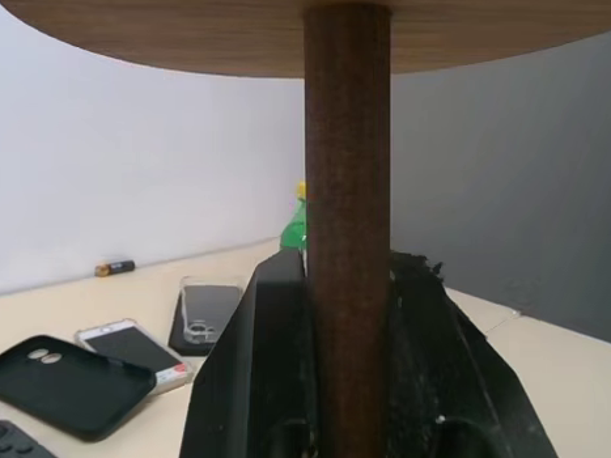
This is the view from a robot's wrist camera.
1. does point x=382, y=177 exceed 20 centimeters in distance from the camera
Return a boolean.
False
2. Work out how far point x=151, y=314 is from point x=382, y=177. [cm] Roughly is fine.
52 centimeters.
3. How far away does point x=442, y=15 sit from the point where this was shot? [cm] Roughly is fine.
8 centimeters.
